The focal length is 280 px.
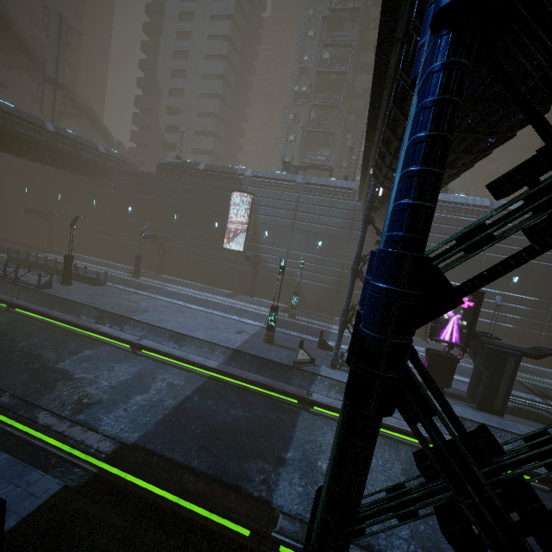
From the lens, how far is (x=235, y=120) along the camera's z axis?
51625 mm

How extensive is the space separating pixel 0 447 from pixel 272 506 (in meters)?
8.12

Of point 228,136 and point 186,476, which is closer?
point 186,476

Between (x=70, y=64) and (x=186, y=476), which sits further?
(x=70, y=64)

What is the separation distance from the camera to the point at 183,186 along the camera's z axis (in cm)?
3259

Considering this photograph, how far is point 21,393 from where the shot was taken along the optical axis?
10.9 metres

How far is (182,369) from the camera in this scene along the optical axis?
1484 cm

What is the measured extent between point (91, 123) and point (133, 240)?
25.8 metres

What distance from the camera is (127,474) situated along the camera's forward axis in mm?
8062

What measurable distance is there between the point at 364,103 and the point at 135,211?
35162 mm

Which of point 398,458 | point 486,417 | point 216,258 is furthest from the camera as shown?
point 216,258

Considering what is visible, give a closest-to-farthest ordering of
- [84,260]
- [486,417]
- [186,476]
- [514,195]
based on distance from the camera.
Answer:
[186,476], [486,417], [84,260], [514,195]

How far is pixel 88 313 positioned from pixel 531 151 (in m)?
78.7

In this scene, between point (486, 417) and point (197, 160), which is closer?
point (486, 417)

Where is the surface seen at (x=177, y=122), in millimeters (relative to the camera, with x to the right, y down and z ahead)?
(-17153, -26590, 47938)

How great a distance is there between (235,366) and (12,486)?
10089mm

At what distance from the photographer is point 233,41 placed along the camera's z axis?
45.9 m

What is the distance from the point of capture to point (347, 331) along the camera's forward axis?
79.9 ft

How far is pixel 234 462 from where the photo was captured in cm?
951

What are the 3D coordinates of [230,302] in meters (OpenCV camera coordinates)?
(-4.41, 2.56, 26.91)

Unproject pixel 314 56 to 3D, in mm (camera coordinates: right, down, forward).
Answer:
(5741, -32831, 41281)

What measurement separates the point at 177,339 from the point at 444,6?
58.1 ft

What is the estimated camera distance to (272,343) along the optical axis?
17938 mm
